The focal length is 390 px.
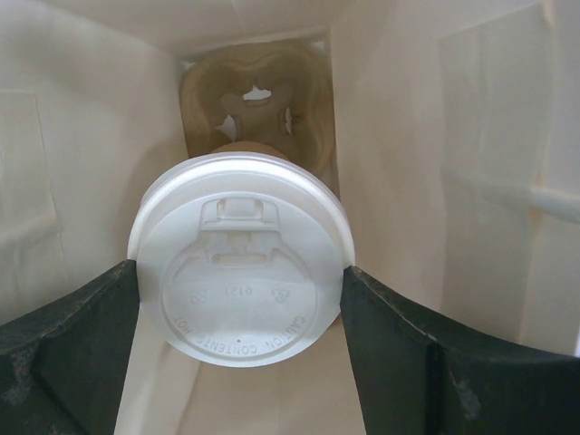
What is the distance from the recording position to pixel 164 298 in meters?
0.139

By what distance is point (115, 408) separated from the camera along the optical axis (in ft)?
0.361

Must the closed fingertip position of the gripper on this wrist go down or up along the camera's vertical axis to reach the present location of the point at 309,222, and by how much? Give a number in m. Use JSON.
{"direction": "up", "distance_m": 0.018}

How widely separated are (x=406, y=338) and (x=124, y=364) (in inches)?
3.38

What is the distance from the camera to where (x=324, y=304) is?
146mm

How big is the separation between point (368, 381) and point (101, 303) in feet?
0.254

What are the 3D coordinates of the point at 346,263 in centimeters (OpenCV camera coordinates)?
(2.0, 1.6, 14.3)

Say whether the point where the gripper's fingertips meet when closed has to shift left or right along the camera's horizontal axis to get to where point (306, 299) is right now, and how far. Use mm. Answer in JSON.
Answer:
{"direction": "right", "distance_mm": 25}

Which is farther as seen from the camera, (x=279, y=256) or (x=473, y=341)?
(x=279, y=256)

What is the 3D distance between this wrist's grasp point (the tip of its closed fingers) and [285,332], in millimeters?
30

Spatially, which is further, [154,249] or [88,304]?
[154,249]

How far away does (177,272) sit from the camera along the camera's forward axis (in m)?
0.135

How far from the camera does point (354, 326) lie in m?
0.127

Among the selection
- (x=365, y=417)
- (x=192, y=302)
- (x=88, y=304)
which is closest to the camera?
(x=88, y=304)

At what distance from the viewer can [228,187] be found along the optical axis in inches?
5.00

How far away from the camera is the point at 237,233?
0.433 ft

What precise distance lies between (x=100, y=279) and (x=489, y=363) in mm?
102

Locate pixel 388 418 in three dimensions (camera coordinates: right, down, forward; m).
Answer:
(0.024, 0.050, 0.099)

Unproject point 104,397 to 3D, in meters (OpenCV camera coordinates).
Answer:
(-0.051, 0.050, 0.102)

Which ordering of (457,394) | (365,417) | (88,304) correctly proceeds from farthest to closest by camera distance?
1. (365,417)
2. (88,304)
3. (457,394)

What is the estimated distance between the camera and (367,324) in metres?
0.114

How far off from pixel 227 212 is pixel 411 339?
0.229ft

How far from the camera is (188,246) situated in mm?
132

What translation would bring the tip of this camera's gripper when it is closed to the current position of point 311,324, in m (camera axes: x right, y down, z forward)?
(0.027, 0.021, 0.001)

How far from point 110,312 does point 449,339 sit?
8.6cm

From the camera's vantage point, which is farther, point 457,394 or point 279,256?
point 279,256

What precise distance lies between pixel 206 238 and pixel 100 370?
0.170 ft
